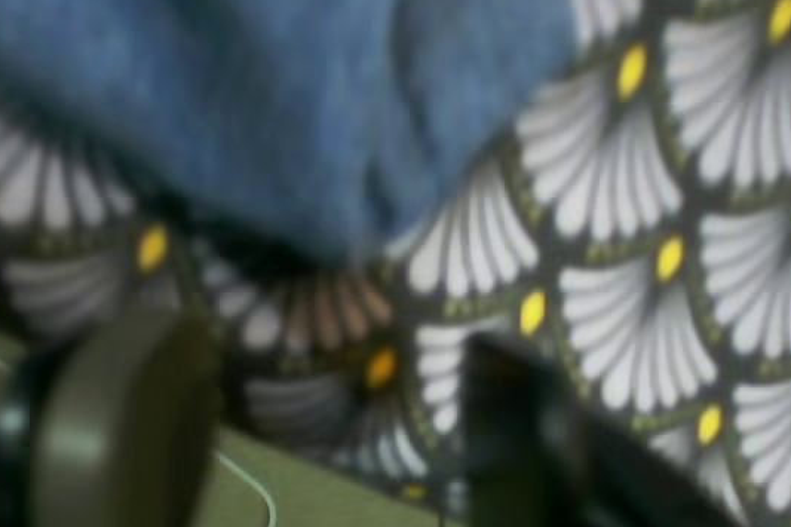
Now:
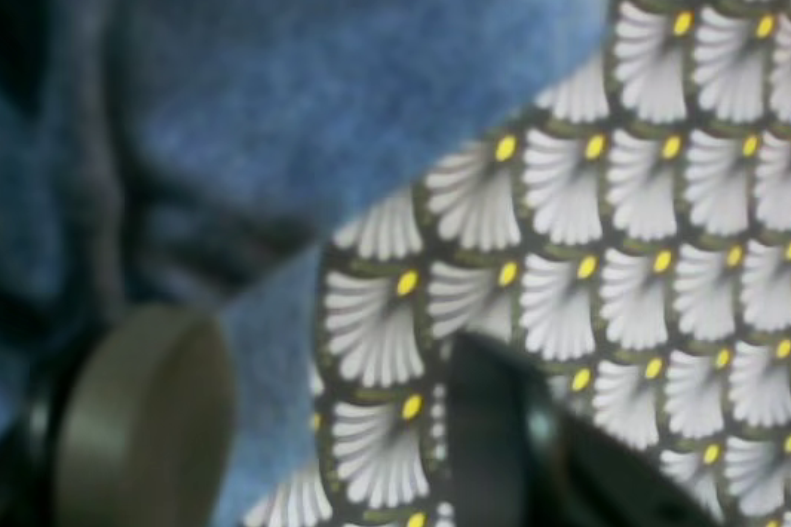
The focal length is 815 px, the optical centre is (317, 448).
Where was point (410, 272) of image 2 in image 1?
out of view
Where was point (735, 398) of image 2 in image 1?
out of view
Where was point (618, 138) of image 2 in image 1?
out of view
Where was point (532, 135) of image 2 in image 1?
out of view
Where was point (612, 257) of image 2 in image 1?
out of view
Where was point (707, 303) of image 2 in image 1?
out of view
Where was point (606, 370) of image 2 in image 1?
out of view
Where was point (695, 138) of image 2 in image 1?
out of view
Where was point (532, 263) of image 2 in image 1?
out of view
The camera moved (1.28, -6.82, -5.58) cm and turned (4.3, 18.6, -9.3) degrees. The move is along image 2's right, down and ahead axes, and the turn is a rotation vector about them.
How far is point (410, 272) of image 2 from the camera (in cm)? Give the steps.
In image 1: out of view, so can't triangulate
Depth ≈ 18.5 cm
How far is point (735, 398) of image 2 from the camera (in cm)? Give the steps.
In image 1: out of view, so can't triangulate
Depth ≈ 24.3 cm
